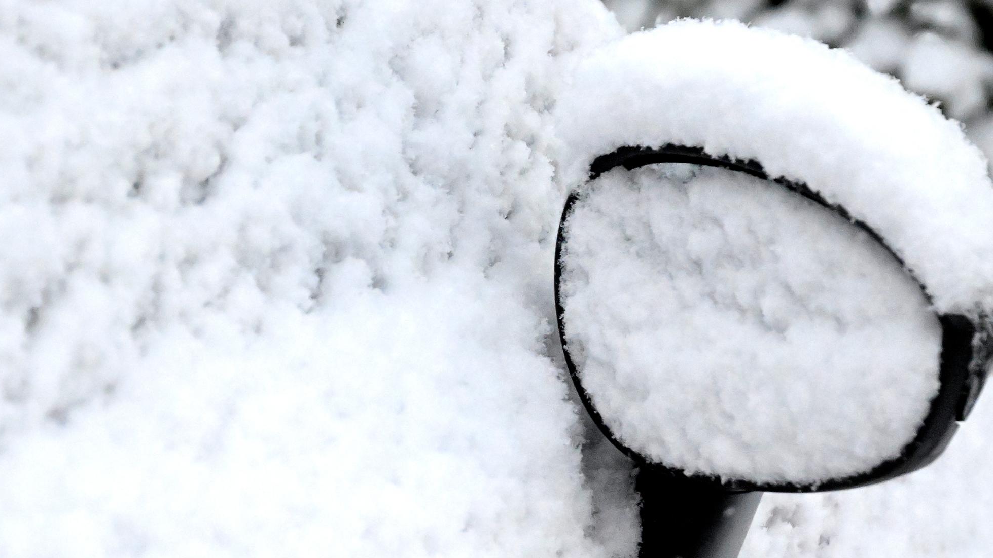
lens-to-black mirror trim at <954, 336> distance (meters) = 0.827
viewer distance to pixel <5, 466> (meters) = 0.742
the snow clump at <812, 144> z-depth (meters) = 0.829
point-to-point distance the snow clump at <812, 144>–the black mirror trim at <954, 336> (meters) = 0.093
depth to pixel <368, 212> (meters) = 0.899
